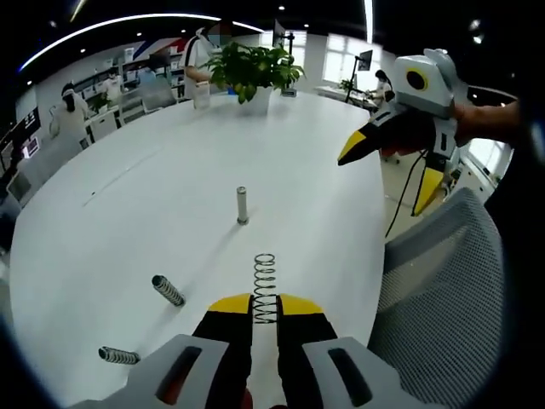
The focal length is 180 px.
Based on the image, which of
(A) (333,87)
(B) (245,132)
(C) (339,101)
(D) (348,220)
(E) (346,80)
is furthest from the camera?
(A) (333,87)

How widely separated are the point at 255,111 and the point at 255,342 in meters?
0.756

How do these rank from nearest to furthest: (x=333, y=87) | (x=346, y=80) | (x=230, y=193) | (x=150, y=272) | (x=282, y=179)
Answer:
(x=150, y=272) → (x=230, y=193) → (x=282, y=179) → (x=346, y=80) → (x=333, y=87)

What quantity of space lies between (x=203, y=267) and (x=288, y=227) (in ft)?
0.424

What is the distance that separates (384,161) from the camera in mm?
2410

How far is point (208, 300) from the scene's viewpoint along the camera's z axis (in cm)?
17.5

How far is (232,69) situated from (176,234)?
1.982 ft

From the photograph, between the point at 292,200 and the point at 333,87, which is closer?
the point at 292,200

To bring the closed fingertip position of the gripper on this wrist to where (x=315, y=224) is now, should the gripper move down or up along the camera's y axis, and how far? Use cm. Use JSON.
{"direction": "up", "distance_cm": 4.0}

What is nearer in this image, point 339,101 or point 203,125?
point 203,125

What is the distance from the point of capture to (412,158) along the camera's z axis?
2.806m

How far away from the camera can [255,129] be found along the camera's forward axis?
53.7 centimetres

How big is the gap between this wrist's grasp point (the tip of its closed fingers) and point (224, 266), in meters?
0.108

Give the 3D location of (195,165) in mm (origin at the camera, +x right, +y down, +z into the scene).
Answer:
(-158, -102, 362)

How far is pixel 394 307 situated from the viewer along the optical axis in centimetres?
18.0

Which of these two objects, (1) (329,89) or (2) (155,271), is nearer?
(2) (155,271)

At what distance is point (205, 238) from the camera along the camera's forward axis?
23.3cm

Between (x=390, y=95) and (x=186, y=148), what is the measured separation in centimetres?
295.4

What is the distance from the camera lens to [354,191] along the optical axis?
1.099 ft

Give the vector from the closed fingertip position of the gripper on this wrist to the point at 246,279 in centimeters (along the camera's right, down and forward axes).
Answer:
(-2.8, 1.8, 8.2)

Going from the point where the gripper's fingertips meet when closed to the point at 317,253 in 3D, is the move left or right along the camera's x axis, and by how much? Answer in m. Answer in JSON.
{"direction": "right", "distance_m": 0.062}

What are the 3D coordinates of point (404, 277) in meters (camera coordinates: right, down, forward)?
(0.201, 0.095, 0.194)

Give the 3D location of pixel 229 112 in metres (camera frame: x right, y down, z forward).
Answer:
(-0.173, -0.452, 0.707)

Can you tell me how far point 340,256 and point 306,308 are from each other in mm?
163

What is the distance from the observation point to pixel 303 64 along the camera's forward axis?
3.851m

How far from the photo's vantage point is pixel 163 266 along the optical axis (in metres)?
0.196

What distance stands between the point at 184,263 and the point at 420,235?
12.91 inches
